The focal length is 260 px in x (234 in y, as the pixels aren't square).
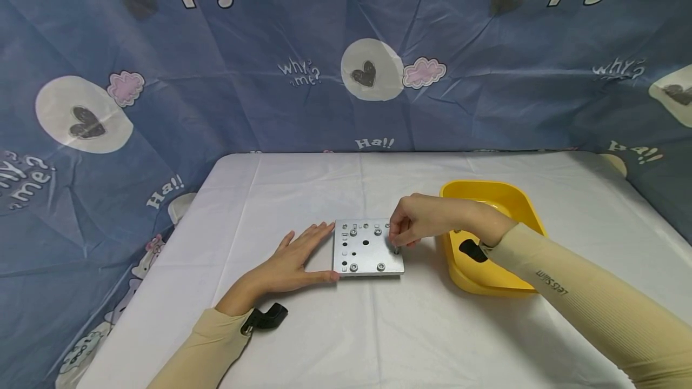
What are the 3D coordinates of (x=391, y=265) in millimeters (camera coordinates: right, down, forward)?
(64, 132, 428)

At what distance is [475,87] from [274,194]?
50.4cm

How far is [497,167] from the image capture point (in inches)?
25.14

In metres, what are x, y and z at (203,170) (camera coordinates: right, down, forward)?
(-0.390, -0.068, 0.676)

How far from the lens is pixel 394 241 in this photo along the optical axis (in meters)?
0.43

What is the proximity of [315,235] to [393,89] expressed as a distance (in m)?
0.35

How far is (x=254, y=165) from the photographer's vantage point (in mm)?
674

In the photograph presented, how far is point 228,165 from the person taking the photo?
26.64 inches

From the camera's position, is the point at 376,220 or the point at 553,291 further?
the point at 376,220

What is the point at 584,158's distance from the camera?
64.7 centimetres

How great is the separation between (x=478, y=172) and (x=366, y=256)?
0.38 meters

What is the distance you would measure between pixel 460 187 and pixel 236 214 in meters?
0.47

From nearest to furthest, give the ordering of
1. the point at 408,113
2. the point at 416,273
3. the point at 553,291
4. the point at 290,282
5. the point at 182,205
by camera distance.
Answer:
the point at 553,291 → the point at 290,282 → the point at 416,273 → the point at 408,113 → the point at 182,205

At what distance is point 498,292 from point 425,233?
188 millimetres

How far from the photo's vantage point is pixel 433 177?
2.043 ft

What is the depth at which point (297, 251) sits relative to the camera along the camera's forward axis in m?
0.44

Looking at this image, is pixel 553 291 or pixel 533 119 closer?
pixel 553 291

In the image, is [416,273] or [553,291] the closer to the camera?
[553,291]

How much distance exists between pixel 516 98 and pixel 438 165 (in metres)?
0.22

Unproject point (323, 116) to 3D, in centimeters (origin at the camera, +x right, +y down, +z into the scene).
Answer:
(-6.7, -20.0, 59.7)

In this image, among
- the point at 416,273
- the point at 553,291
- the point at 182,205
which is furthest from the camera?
the point at 182,205

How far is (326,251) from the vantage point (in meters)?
0.49

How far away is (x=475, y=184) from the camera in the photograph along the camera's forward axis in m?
0.51
